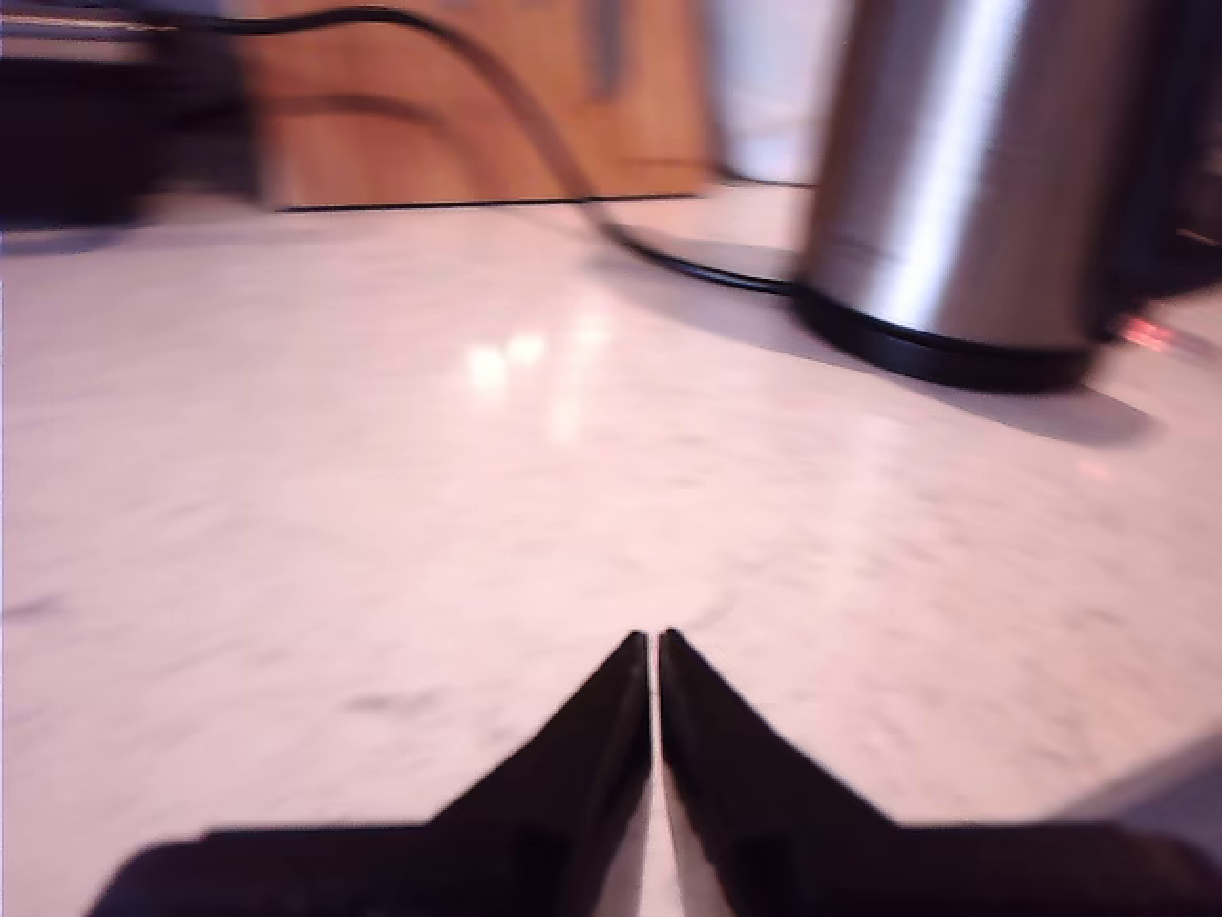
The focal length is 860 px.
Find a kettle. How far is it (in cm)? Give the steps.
Pixel: (974, 172)
Edges: (828, 137), (1167, 211)
Apparent span = sqrt((1167 - 828)^2 + (211 - 137)^2) = 347 px
Physical span ≈ 13.0 cm
Distance = focal length * physical span / apparent span = 860 * 13.0 / 347 = 32.2 cm
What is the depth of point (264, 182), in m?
0.445
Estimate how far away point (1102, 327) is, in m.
0.352
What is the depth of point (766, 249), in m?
0.507
